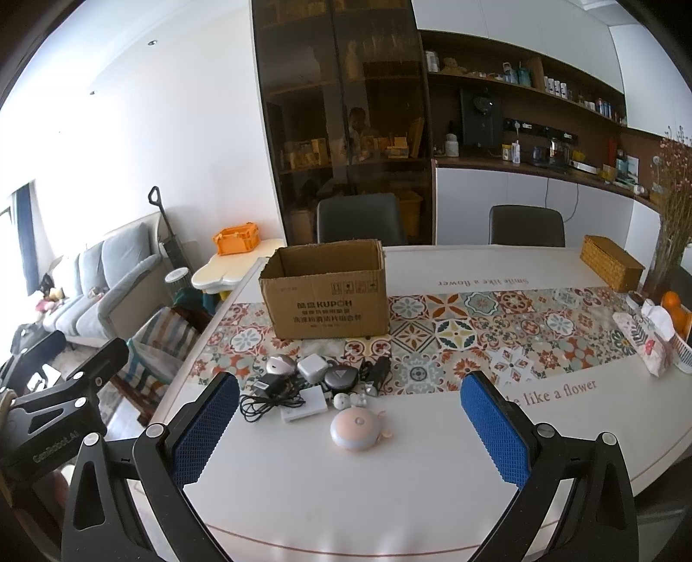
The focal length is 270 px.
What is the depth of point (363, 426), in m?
0.341
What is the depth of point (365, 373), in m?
0.440
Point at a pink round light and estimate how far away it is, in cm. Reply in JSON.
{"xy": [357, 429], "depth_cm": 33.7}
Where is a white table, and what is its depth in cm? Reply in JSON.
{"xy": [389, 497], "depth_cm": 27.3}
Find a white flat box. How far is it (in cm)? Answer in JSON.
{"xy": [304, 406], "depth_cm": 39.7}
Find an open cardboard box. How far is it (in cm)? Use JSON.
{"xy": [326, 290], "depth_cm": 48.1}
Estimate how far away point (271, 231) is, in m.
1.849
